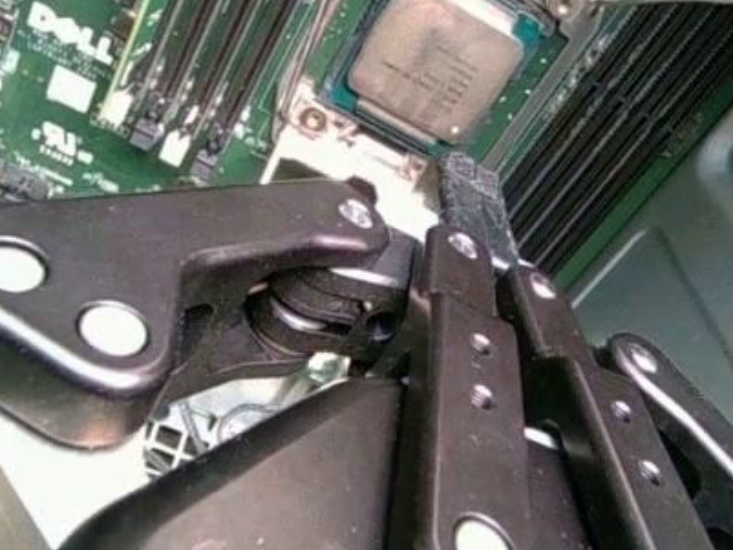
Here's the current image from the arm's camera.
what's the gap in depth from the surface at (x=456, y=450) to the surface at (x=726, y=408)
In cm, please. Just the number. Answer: 10.8
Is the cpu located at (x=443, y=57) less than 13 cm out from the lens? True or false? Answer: False.
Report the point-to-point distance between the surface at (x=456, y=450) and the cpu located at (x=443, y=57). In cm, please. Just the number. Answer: 16.4
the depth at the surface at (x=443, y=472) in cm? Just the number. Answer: 6.9
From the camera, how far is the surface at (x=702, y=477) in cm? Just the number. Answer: 10.5
